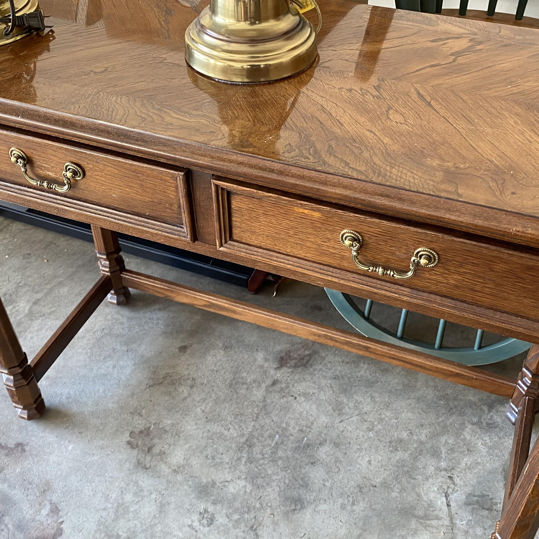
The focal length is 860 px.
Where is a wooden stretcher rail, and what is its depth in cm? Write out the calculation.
Location: (322, 332)
Edge pixels: (124, 277), (513, 391)
Apparent size = √((513 - 124)² + (391 - 277)²) = 405 px
Real size ≈ 73.0 cm
Depth = focal length · real size / apparent size = 860 · 73.0 / 405 = 155.0 cm
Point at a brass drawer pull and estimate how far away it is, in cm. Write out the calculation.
Location: (375, 269)
Edge pixels: (340, 241), (435, 265)
Apparent size = √((435 - 340)² + (265 - 241)²) = 98 px
Real size ≈ 11.4 cm
Depth = focal length · real size / apparent size = 860 · 11.4 / 98 = 100.0 cm
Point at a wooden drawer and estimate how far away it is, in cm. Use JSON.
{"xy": [393, 244], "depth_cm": 100.3}
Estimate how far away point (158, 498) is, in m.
1.487
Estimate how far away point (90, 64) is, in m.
1.129
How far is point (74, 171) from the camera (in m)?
1.113
